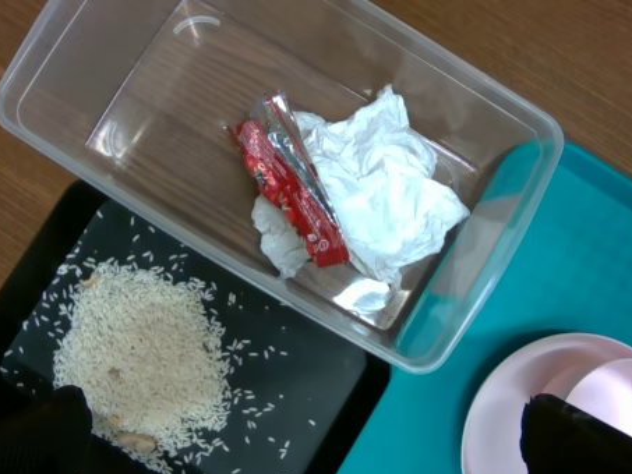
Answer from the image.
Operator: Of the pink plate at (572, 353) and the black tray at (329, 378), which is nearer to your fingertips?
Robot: the black tray
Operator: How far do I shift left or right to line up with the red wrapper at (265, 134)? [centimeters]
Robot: left: 3.1cm
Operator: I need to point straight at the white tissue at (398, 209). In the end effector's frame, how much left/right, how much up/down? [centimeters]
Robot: right: 6.8cm, then down: 5.2cm
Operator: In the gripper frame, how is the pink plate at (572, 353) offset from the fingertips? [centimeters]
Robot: right: 21.3cm, then down: 16.1cm, then forward: 22.0cm
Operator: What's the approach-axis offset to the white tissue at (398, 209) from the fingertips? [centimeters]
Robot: 25.6cm
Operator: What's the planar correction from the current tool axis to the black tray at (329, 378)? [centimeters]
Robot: right: 1.7cm, then down: 17.8cm
